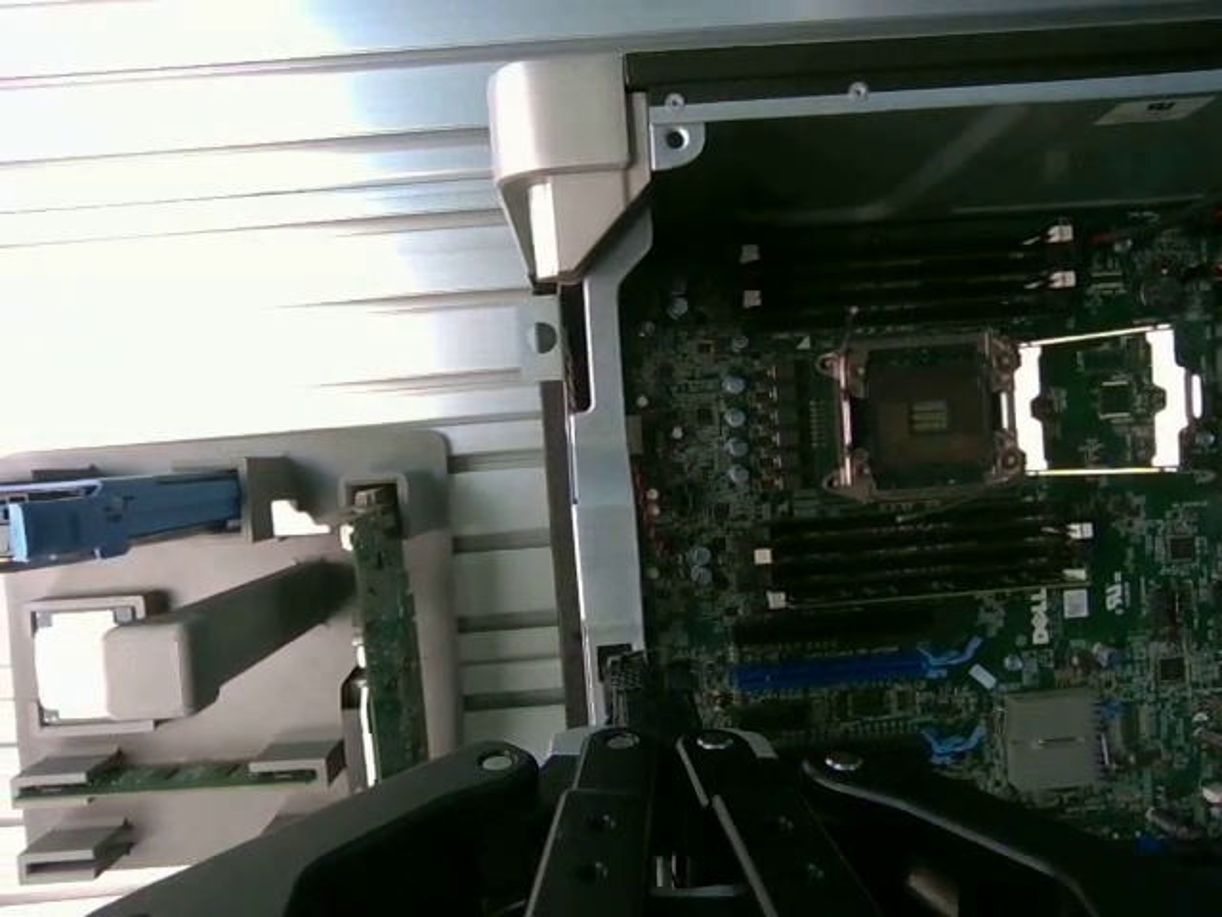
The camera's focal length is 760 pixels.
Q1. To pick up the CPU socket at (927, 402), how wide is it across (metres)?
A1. ~0.083 metres

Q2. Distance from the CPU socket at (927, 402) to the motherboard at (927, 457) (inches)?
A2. ~1.0 inches

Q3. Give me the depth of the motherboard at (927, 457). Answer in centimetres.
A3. ~35.2 centimetres

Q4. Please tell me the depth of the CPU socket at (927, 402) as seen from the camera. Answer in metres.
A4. ~0.351 metres

